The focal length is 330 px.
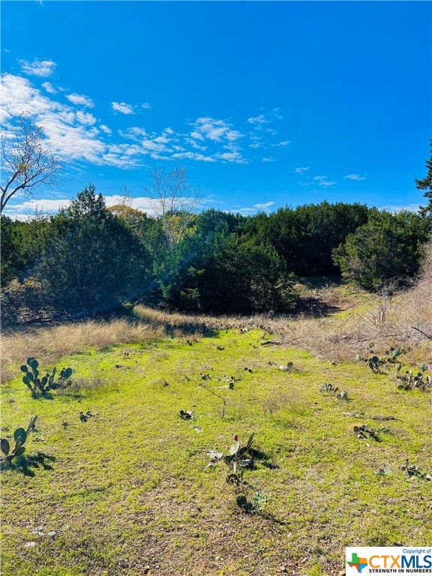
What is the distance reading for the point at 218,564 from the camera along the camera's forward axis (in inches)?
88.4

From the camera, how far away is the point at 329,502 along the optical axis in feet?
9.23

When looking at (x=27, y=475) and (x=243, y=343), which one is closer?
(x=27, y=475)

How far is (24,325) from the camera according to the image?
12062 millimetres

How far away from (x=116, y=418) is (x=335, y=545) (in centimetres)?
314

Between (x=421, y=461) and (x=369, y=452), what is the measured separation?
1.61 ft

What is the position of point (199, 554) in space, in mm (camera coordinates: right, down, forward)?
(-120, 1892, 2322)

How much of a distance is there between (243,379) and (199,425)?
214cm

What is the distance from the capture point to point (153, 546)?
2.39 metres

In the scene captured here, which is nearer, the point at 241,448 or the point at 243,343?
the point at 241,448

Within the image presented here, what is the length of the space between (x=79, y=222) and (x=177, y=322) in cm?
591

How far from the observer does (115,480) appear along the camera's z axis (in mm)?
3137

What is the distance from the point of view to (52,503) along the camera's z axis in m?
2.82

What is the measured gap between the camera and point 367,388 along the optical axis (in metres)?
5.83

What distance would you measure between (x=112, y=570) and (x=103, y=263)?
1262cm

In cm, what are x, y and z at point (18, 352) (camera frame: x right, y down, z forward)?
(-440, 143, 729)

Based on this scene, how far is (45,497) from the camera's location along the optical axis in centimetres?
289

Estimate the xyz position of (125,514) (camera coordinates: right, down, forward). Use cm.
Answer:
(-74, 186, 269)

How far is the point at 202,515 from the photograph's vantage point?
8.87 feet

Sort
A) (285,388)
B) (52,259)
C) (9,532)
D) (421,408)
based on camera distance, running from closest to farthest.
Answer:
(9,532)
(421,408)
(285,388)
(52,259)

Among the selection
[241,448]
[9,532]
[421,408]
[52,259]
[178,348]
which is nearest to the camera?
[9,532]

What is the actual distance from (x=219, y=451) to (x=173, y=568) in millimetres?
1524

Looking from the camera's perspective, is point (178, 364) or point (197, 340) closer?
point (178, 364)
